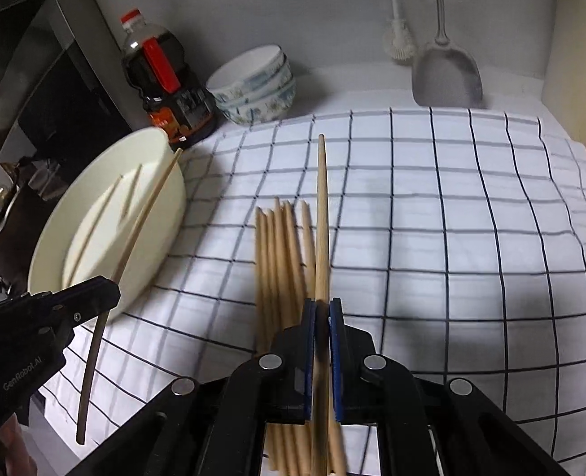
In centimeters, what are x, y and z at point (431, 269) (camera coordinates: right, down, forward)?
(10.7, 2.4, 19.3)

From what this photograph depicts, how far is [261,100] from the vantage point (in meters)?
0.321

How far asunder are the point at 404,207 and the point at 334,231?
66 mm

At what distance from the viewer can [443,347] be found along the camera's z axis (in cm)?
15.9

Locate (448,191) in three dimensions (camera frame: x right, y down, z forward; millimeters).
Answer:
(145, -44, 227)

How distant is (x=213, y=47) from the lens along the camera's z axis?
0.364 meters

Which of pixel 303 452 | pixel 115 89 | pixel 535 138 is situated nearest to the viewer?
pixel 303 452

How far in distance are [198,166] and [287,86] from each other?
0.163 m

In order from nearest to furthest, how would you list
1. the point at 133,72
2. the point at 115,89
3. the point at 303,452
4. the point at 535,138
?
1. the point at 303,452
2. the point at 535,138
3. the point at 133,72
4. the point at 115,89

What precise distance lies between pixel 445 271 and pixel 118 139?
59.0 centimetres

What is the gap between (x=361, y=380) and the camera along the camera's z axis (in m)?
0.069

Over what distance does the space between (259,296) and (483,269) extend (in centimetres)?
18.3

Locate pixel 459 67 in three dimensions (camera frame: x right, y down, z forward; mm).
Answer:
(191, -206, 238)

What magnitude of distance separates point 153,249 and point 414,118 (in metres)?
0.313

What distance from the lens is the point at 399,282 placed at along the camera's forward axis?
0.196 metres

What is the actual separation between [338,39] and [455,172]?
0.862 ft

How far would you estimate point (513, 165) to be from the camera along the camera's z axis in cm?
21.6

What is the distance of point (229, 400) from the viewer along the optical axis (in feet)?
0.192

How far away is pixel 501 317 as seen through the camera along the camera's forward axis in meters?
0.153

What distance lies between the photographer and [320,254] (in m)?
0.144

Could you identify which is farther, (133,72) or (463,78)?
(133,72)

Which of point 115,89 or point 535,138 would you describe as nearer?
point 535,138
